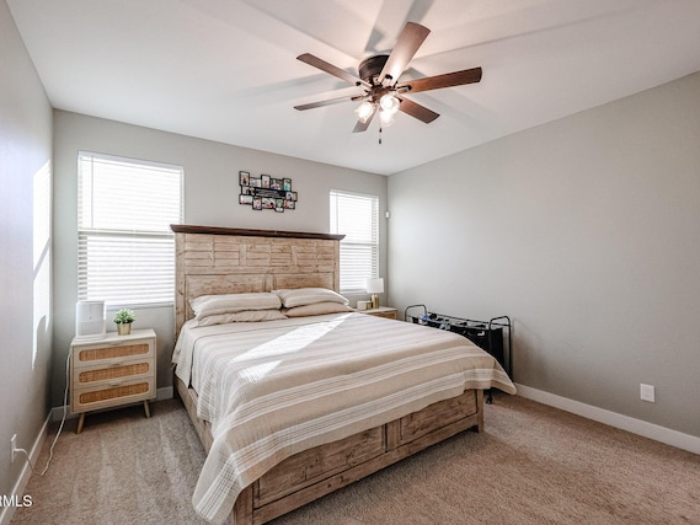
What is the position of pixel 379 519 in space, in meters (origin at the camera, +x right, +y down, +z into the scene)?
(0.15, 1.37, 1.71)

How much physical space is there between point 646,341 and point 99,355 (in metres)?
4.51

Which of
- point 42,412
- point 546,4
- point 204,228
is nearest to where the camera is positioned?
point 546,4

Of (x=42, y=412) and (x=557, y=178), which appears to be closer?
(x=42, y=412)

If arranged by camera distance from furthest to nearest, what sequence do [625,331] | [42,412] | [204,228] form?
[204,228]
[625,331]
[42,412]

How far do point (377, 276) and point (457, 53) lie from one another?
339 centimetres

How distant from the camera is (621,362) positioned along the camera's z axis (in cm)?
283

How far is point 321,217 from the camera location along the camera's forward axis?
4478 mm

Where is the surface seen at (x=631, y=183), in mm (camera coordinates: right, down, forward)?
(2357, -662, 2795)

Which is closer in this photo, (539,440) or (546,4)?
(546,4)

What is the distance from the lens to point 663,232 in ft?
8.65

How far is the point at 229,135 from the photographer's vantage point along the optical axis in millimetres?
3478

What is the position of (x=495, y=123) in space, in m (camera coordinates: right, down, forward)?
(1.46, -1.41, 3.31)

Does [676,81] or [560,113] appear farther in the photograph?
[560,113]

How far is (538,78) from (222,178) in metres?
3.18

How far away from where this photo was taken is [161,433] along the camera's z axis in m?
2.56

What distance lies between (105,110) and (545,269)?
4509 mm

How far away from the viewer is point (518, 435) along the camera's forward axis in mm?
2628

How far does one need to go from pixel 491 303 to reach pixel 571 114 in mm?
2034

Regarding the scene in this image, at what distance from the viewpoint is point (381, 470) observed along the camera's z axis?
2128mm

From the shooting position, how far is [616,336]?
2865 millimetres

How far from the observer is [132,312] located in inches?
118

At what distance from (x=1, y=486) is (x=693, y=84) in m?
5.05
